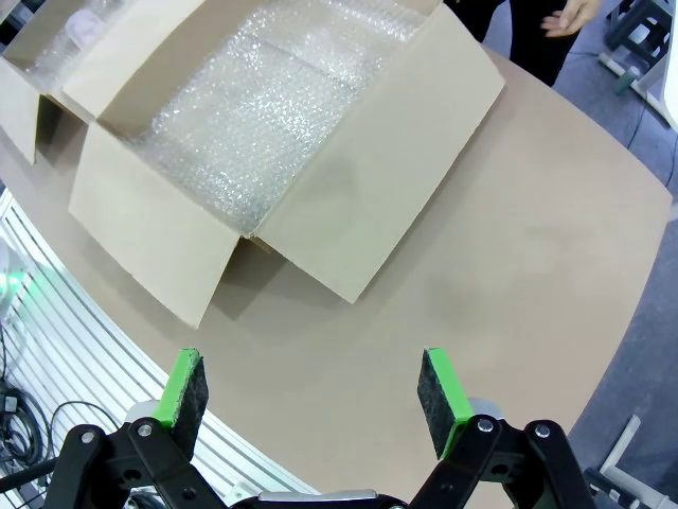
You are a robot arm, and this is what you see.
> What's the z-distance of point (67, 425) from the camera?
56.7 cm
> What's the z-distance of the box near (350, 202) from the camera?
36.4 cm
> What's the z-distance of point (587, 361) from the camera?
38.6 cm
